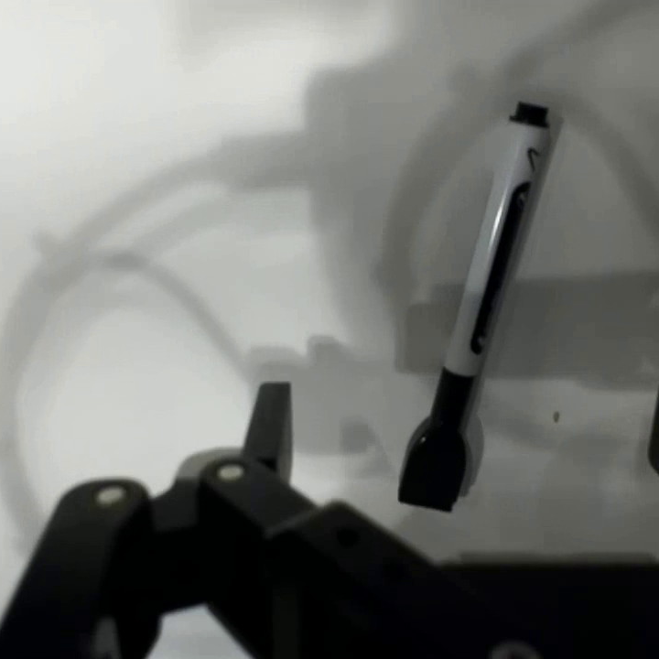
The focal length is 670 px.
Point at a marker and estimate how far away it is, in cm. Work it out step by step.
Location: (434, 474)
Edge pixels: (427, 506), (527, 103)
Apparent span = √((527 - 427)² + (506 - 103)²) = 415 px
Actual span ≈ 12.0 cm
Distance from the camera = focal length · actual span / apparent span = 670 · 12.0 / 415 = 19.4 cm
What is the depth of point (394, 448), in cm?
21.4
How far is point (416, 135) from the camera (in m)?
0.18
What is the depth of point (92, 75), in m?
0.18
